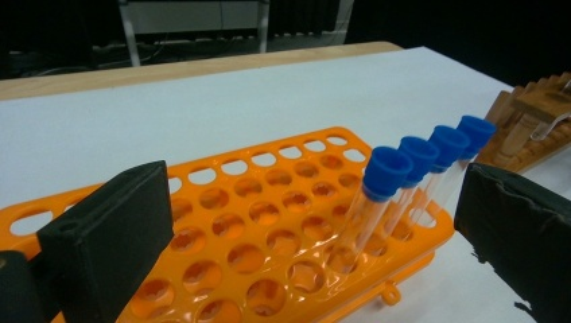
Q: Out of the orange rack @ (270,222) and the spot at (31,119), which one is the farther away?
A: The spot at (31,119).
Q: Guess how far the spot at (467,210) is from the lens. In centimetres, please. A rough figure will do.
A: About 8cm from the camera.
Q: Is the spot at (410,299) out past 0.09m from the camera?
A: yes
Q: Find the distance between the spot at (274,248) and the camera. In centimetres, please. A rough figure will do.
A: Depth: 16cm.
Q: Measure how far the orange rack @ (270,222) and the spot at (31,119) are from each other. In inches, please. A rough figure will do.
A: Approximately 11in.
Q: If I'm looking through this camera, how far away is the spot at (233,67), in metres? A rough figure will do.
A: Roughly 0.48m from the viewpoint.
